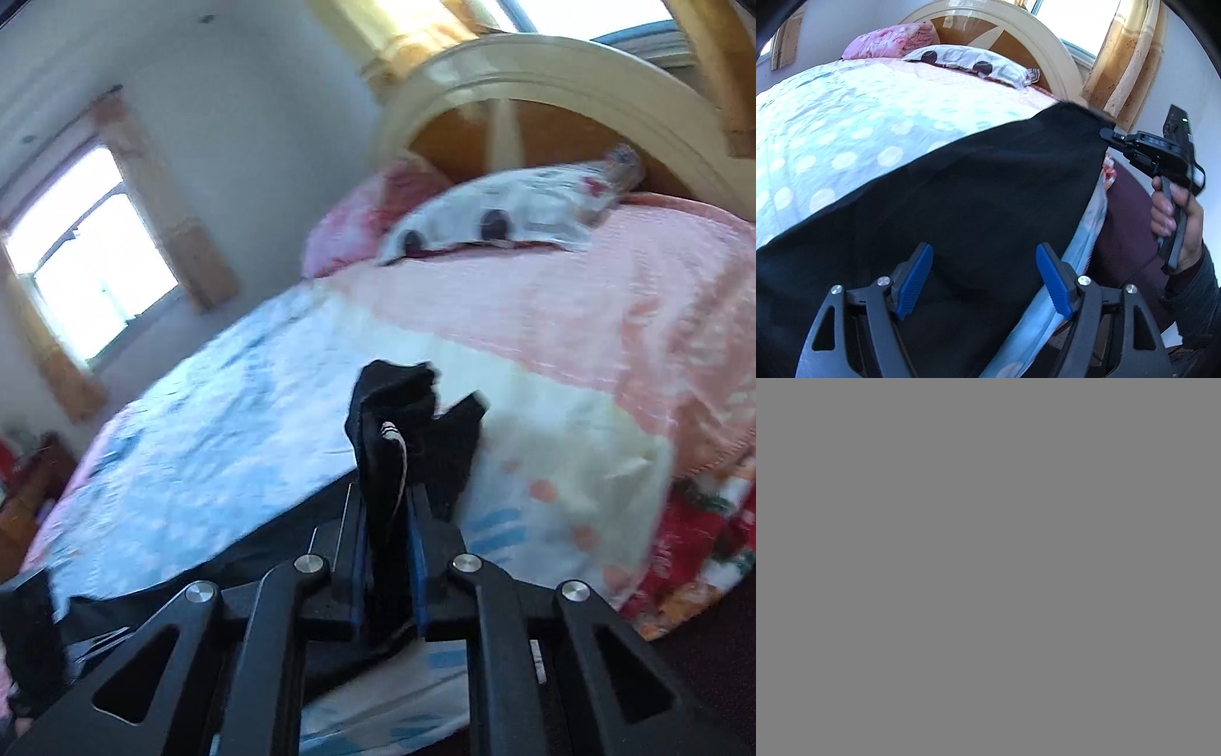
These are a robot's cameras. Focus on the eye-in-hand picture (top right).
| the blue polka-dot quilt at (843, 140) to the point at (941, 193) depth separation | 33 mm |
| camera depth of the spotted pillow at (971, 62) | 572 mm |
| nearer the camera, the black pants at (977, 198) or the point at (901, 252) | the point at (901, 252) |
